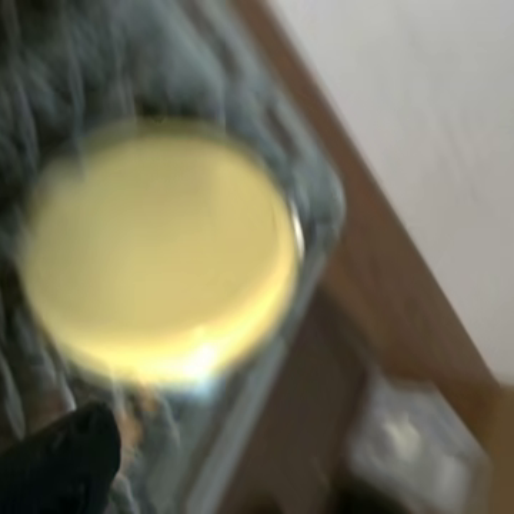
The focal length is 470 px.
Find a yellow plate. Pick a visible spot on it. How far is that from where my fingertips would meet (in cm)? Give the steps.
Where the fingertips would meet: at (316, 422), depth ~ 9.5 cm
Yellow plate: at (160, 263), depth ~ 29.4 cm
Forward = object depth - fingertip depth = 29.4 - 9.5 = 19.9 cm
Right of the fingertips ~ -10.1 cm
Down from the fingertips ~ -3.0 cm
Total distance = sqrt(forward**2 + right**2 + down**2) = sqrt(19.9**2 + (-10.1)**2 + (-3.0)**2) = 22.5 cm
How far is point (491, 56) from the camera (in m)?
0.483
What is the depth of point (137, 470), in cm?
39.0
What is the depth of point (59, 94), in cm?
33.9
